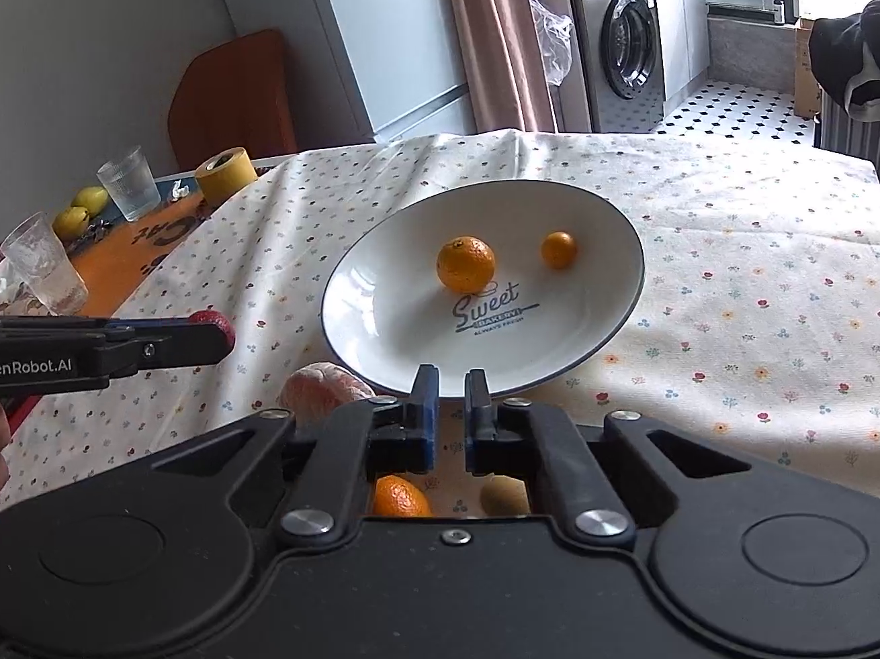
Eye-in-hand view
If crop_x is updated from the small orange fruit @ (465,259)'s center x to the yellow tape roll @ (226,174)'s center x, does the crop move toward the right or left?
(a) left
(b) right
a
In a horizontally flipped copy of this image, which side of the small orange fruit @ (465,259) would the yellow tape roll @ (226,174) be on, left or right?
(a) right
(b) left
a
